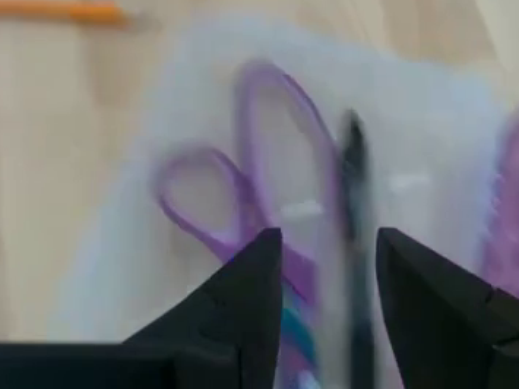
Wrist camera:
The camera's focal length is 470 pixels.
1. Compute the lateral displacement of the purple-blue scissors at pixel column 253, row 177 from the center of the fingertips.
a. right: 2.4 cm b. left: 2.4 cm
b
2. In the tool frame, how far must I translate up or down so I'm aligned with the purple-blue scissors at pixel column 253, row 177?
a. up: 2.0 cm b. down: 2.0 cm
b
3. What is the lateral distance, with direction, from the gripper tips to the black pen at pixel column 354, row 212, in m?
right: 0.019 m
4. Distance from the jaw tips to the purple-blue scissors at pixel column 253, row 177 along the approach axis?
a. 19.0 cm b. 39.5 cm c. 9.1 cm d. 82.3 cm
c
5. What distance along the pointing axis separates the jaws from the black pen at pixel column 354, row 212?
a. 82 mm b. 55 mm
a
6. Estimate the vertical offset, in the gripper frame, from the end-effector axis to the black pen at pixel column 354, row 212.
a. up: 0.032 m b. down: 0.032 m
b
